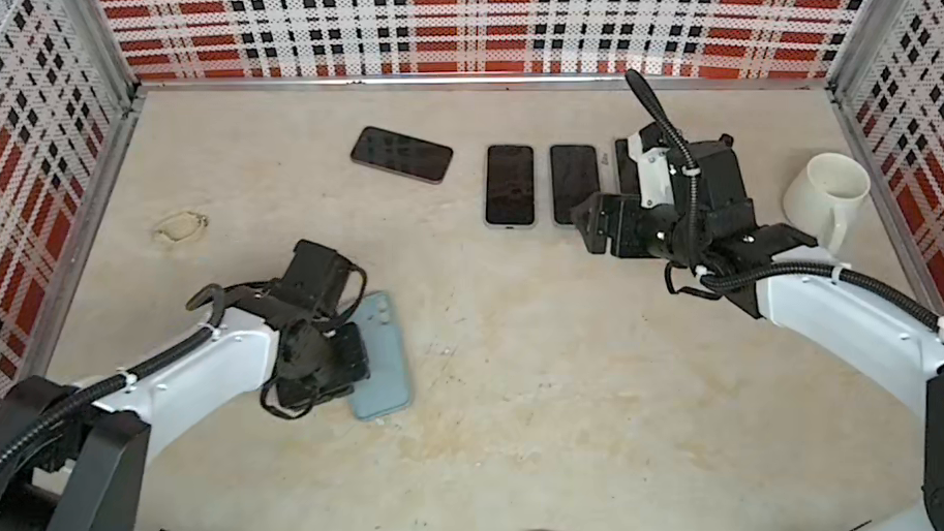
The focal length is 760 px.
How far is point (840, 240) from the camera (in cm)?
98.3
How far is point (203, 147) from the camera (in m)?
1.154
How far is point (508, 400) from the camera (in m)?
0.903
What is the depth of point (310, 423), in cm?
89.3
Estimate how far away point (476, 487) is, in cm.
84.2
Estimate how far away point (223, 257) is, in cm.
102.7
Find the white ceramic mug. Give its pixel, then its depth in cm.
(824, 199), 99.1 cm
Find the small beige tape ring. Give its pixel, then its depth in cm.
(183, 225), 105.6 cm
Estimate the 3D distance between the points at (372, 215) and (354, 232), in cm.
4.3
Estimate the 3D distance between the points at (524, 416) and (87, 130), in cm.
79.4
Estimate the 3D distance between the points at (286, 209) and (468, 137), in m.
0.293
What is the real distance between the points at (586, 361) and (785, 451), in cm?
24.1
